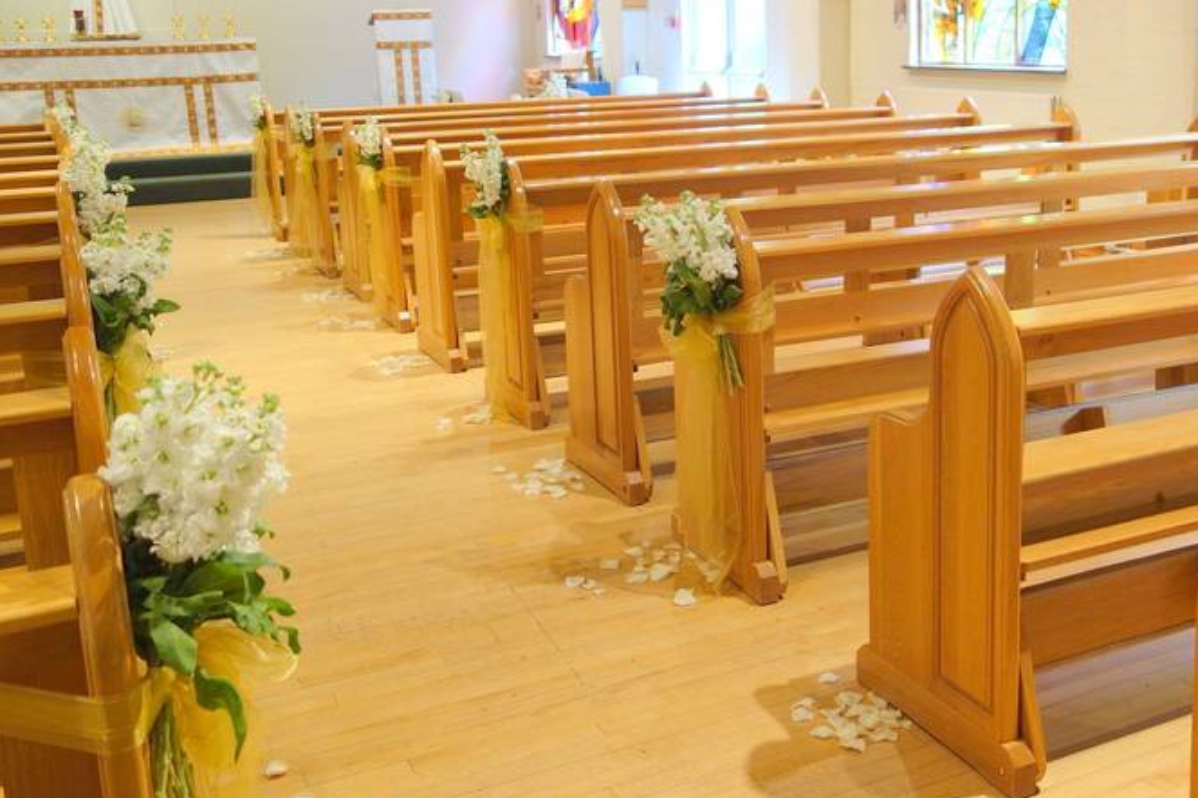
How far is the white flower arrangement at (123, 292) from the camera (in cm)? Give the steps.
Edge pixels: (113, 229), (112, 354)
True size ~ 32.0 cm
Size in the image = sqrt((113 - 112)**2 + (354 - 229)**2) = 125 px
Focal length ~ 1330 px
Distance = focal length * true size / size in the image = 1330 * 32.0 / 125 = 340.5 cm
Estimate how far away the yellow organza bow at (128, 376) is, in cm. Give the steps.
Edge pixels: (146, 331), (109, 423)
True size ~ 25.8 cm
Size in the image = sqrt((146 - 109)**2 + (423 - 331)**2) = 99 px
Distance = focal length * true size / size in the image = 1330 * 25.8 / 99 = 346.6 cm
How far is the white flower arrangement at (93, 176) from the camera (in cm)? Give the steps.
Edge pixels: (75, 124), (112, 233)
True size ~ 37.1 cm
Size in the image = sqrt((112 - 75)**2 + (233 - 124)**2) = 115 px
Distance = focal length * true size / size in the image = 1330 * 37.1 / 115 = 429.1 cm
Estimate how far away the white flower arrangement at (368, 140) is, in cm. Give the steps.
Edge pixels: (373, 117), (373, 169)
True size ~ 24.6 cm
Size in the image = 169 - 117 = 52 px
Distance = focal length * true size / size in the image = 1330 * 24.6 / 52 = 629.2 cm
